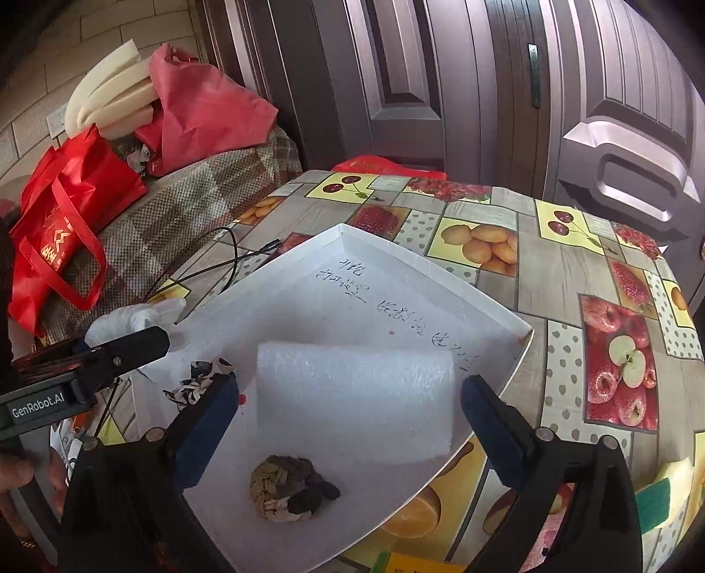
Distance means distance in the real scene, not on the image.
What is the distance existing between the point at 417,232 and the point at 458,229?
60mm

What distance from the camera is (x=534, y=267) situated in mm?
283

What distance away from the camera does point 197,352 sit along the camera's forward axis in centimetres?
26.4

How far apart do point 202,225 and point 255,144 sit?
0.700 ft

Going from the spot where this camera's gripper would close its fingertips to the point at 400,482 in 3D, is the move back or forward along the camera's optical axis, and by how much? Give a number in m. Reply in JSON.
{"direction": "forward", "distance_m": 0.024}

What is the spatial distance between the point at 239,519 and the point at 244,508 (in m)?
0.012

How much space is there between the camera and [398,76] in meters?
0.542

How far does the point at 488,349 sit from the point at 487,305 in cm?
4.0

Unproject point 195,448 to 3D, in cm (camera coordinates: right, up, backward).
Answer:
(-4.7, -4.6, -6.4)

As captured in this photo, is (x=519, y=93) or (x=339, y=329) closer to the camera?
(x=339, y=329)

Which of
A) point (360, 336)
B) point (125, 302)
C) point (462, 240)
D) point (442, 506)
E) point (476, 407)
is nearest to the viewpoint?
point (476, 407)

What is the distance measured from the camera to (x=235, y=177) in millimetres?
517

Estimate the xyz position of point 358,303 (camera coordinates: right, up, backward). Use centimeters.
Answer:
(0.9, -0.5, -28.2)

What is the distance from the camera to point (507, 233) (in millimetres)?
331

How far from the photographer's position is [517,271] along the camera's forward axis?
283 millimetres

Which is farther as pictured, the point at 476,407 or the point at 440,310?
the point at 440,310

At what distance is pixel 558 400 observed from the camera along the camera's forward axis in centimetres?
17.0

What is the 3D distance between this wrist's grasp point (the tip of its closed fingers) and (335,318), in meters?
0.145

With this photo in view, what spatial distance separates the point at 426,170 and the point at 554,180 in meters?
0.376

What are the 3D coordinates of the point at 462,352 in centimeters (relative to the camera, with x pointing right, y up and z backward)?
(9.9, -4.8, -22.2)

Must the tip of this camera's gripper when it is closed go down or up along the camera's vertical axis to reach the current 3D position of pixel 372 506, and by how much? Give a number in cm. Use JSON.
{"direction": "down", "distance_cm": 10.5}

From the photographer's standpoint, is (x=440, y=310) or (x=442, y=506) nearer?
(x=442, y=506)

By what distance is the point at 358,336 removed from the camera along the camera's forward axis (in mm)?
253

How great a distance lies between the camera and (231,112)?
43.7cm

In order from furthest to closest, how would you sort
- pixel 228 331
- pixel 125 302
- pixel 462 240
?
1. pixel 125 302
2. pixel 462 240
3. pixel 228 331

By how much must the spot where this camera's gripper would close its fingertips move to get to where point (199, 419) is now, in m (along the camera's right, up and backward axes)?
(-0.049, -0.003, 0.057)

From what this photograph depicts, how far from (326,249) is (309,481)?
254 mm
